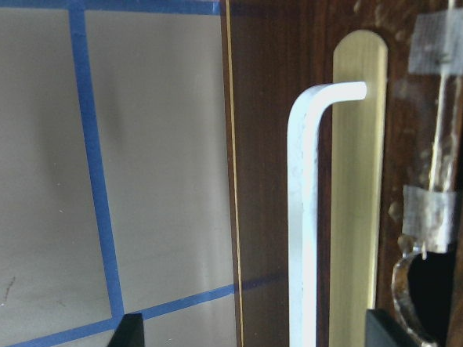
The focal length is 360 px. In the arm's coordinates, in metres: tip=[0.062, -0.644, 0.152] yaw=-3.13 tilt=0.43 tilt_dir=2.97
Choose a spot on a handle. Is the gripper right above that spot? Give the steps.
Handle: pixel (311, 103)
Where the gripper would land: (161, 227)
Offset right in the picture ≈ 0.023 m
Offset up in the picture ≈ 0.092 m
Picture right, in the arm's axes = (cos(yaw), sin(yaw)) = (cos(-3.13), sin(-3.13)) = (-1.000, -0.012)
Picture up, in the arm's axes = (-sin(yaw), cos(yaw)) = (0.012, -1.000)
Move = offset right × picture right + offset up × picture up = 0.023 × (-1.000, -0.012) + 0.092 × (0.012, -1.000) = (-0.022, -0.092) m
Goal = tip + move = (0.062, -0.644) + (-0.022, -0.092) = (0.040, -0.736) m
Length of the move = √((-0.022)² + (-0.092)²) = 0.095 m
Lined up (within 0.02 m)? 0.095 ≥ 0.02, so no
